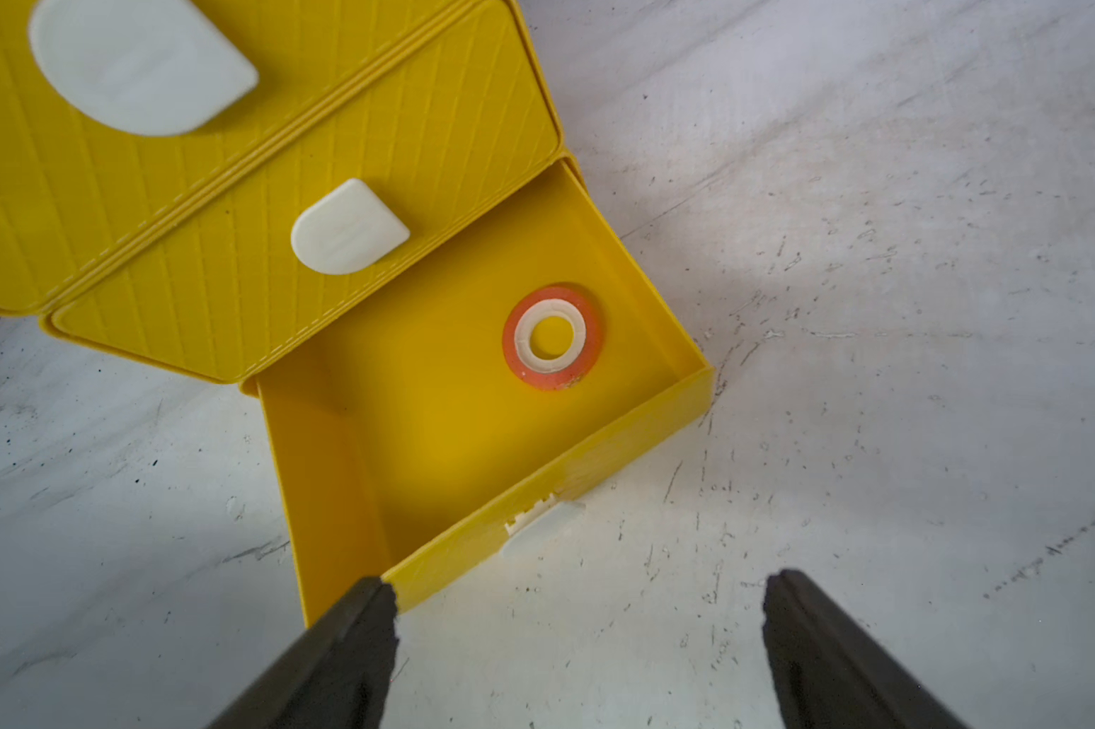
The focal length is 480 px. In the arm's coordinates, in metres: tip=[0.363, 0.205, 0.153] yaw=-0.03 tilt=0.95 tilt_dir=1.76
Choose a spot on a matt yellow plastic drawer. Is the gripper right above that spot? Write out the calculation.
Matt yellow plastic drawer: at (448, 132)
Spot straight below the gripper: (663, 588)
Offset right in the image ≈ -0.054 m
Offset up in the image ≈ 0.144 m
Image right, in the arm's axes = (cos(yaw), sin(yaw)) = (cos(-0.03), sin(-0.03)) = (1.000, -0.030)
Image up, in the arm's axes = (-sin(yaw), cos(yaw)) = (0.030, 1.000)
Move = offset right × image right + offset up × image up = -0.054 × (1.000, -0.030) + 0.144 × (0.030, 1.000) = (-0.050, 0.146) m
New position = tip + move = (0.363, 0.205) + (-0.050, 0.146) = (0.313, 0.351) m
Length of the move = √((-0.050)² + 0.146²) = 0.154 m
Lined up (within 0.02 m)? 0.154 ≥ 0.02, so no
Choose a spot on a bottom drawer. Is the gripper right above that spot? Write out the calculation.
Bottom drawer: at (420, 445)
Spot straight below the gripper: (663, 588)
Offset right in the image ≈ -0.128 m
Offset up in the image ≈ 0.065 m
Image right, in the arm's axes = (cos(yaw), sin(yaw)) = (cos(-0.03), sin(-0.03)) = (1.000, -0.030)
Image up, in the arm's axes = (-sin(yaw), cos(yaw)) = (0.030, 1.000)
Move = offset right × image right + offset up × image up = -0.128 × (1.000, -0.030) + 0.065 × (0.030, 1.000) = (-0.126, 0.069) m
New position = tip + move = (0.363, 0.205) + (-0.126, 0.069) = (0.237, 0.274) m
Length of the move = √((-0.126)² + 0.069²) = 0.144 m
Lined up (within 0.02 m)? 0.144 ≥ 0.02, so no
